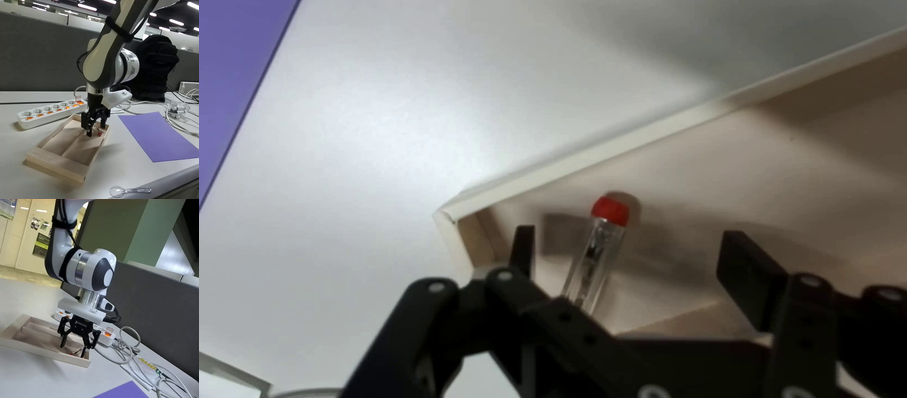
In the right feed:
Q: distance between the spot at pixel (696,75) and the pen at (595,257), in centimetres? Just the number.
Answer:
8.7
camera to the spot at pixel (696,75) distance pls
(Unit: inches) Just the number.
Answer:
6.6
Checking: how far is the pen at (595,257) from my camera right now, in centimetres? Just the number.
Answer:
17.7
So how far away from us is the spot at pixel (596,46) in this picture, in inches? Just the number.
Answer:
6.5
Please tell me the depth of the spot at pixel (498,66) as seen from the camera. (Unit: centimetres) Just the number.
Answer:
16.9
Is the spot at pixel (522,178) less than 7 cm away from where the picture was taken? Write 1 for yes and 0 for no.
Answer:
0
